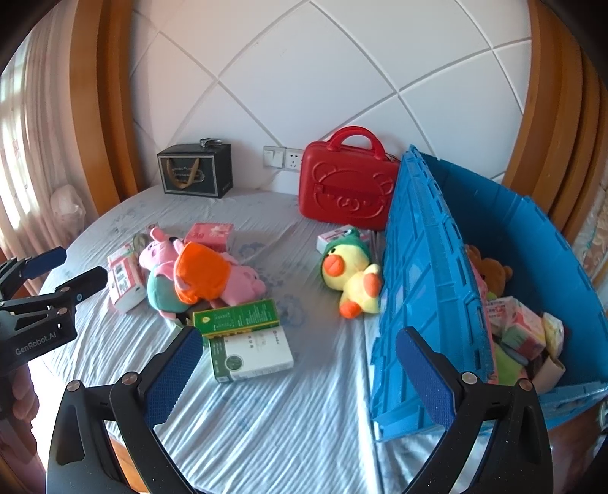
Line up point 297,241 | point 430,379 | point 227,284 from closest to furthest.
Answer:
1. point 430,379
2. point 227,284
3. point 297,241

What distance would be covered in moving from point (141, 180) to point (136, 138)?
0.141 m

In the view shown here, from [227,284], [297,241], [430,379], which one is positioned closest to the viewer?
[430,379]

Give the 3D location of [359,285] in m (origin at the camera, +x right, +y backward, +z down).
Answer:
(0.073, -0.281, 0.029)

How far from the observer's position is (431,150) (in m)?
0.394

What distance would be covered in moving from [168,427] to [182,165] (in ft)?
1.709

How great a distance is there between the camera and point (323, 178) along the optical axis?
0.397 m

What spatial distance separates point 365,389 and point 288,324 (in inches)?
4.75

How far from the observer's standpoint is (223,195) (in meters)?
0.518

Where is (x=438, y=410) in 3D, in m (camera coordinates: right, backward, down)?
(0.051, -0.061, 0.054)

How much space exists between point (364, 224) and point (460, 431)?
41.9 centimetres

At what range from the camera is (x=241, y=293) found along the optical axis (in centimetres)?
26.8

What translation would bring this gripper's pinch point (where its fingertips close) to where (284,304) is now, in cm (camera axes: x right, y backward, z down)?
(-2.2, -17.1, 1.9)

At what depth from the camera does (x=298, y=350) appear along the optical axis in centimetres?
25.3

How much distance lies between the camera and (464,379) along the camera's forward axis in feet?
0.206

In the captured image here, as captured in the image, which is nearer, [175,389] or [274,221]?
[175,389]

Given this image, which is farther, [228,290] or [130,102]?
[130,102]

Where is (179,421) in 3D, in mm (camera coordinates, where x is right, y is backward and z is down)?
(-125, -176, 165)

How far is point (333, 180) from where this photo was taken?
39.7 centimetres

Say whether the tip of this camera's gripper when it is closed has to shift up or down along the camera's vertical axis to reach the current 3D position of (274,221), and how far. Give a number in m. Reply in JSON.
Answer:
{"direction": "up", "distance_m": 0.113}

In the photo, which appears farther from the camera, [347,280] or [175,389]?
[347,280]

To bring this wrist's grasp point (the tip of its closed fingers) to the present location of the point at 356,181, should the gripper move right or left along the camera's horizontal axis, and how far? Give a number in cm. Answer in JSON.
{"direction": "right", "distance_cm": 9.9}

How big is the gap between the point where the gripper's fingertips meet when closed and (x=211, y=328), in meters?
0.135

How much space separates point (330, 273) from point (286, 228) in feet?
0.524

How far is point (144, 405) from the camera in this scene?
53mm

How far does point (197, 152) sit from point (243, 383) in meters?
0.473

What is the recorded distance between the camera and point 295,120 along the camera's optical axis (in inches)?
16.76
